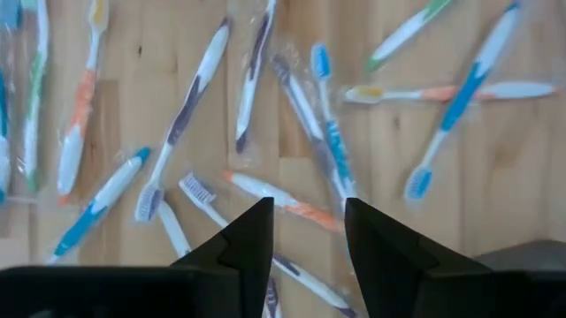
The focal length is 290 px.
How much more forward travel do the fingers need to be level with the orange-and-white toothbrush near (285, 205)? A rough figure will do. 5 inches
